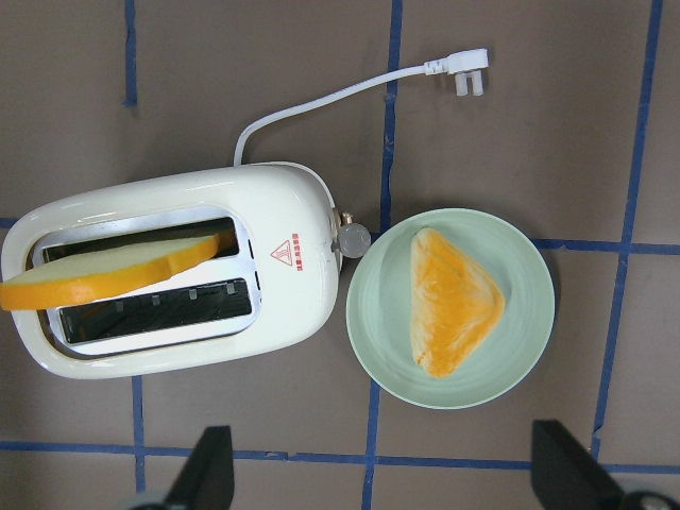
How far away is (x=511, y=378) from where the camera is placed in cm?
49.0

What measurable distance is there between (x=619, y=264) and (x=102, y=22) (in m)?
0.542

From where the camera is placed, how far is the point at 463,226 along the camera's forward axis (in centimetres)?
47.0

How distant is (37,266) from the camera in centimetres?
31.2

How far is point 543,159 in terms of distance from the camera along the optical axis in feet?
1.544

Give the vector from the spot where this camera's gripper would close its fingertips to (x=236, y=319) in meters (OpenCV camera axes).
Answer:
(-0.084, -0.014, 0.177)

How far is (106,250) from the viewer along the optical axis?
331 millimetres

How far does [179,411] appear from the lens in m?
0.517

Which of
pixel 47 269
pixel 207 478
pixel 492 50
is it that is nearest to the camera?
pixel 207 478

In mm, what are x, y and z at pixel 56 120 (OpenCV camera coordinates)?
(-270, -127, 465)

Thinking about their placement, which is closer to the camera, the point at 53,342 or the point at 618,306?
the point at 53,342

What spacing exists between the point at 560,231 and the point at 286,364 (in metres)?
0.304

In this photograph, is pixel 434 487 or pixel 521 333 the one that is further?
pixel 434 487

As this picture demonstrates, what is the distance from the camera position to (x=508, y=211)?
479 mm

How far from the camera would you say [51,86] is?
1.509 ft

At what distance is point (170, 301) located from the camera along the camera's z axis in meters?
0.394

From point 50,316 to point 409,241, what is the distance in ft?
0.994

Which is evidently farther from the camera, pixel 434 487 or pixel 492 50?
pixel 434 487

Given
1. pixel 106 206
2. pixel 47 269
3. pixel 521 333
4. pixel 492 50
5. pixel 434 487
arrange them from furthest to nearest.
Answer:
pixel 434 487, pixel 521 333, pixel 492 50, pixel 106 206, pixel 47 269

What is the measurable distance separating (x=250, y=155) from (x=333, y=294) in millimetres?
196

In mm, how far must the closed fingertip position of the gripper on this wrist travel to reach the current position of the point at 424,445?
397

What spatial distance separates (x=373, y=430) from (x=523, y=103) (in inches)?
14.11

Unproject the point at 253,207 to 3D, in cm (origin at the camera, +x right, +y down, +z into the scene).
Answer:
(-5.8, -3.1, 32.0)

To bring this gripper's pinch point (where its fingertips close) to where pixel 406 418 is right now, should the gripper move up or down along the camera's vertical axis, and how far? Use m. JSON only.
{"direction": "down", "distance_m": 0.113}

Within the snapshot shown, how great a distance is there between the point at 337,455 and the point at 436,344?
172mm

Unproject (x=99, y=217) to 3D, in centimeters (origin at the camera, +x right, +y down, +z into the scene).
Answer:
(-15.8, -2.5, 32.2)

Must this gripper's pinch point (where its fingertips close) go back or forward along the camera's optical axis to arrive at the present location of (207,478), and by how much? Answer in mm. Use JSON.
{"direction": "back", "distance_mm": 41}
